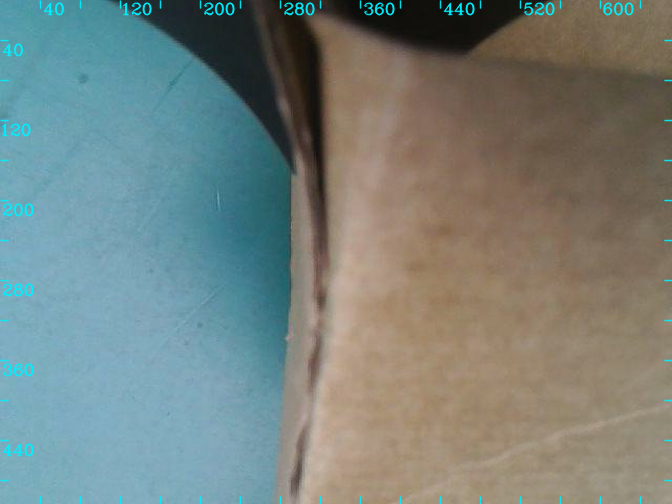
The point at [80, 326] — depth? approx. 8.5 in
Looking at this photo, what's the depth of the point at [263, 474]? approx. 8.9 in
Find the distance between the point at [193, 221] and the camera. approx. 8.9 in
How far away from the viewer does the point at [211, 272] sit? approx. 8.9 in
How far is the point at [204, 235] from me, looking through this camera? approx. 8.9 in
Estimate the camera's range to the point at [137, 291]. approx. 8.7 in
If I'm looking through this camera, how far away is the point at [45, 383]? approx. 8.4 in
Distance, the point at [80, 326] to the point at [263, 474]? approx. 3.9 in
